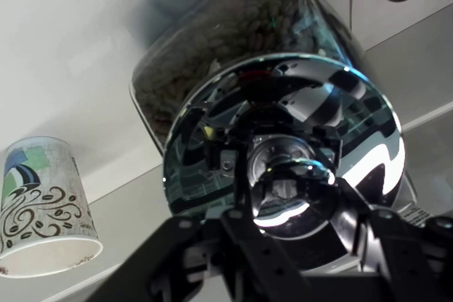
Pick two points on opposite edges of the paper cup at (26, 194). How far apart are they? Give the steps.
Real size ≈ 13.1 cm
Opposite edges: (11, 145), (52, 274)
Apparent size = √((52 − 11)² + (274 − 145)²) = 135 px
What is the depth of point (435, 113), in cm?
34.4
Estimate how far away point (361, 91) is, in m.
0.168
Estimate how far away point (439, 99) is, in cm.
34.1
